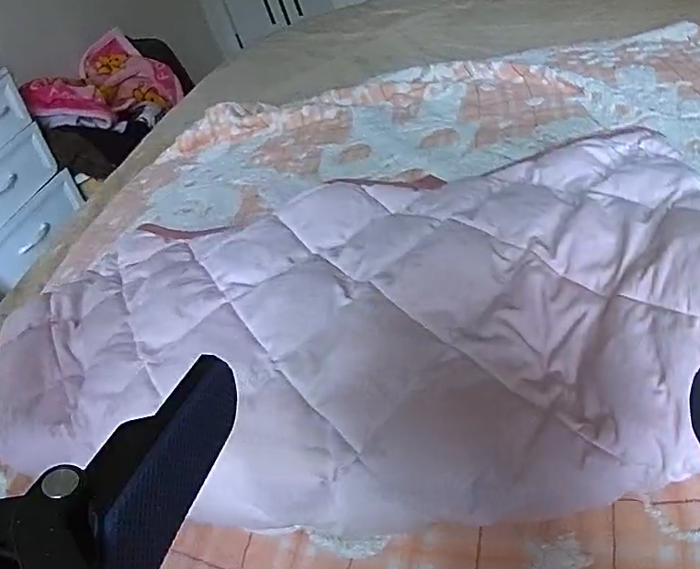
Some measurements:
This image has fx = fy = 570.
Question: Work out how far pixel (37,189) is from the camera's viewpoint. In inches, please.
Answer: 65.2 inches

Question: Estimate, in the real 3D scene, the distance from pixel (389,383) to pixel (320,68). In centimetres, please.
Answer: 107.0 centimetres

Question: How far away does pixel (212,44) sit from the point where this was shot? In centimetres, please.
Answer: 350.9 centimetres

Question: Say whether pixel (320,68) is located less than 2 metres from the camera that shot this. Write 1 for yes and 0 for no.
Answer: 1

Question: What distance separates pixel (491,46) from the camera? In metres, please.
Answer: 0.939 metres

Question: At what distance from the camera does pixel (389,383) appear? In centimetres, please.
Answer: 29.0 centimetres

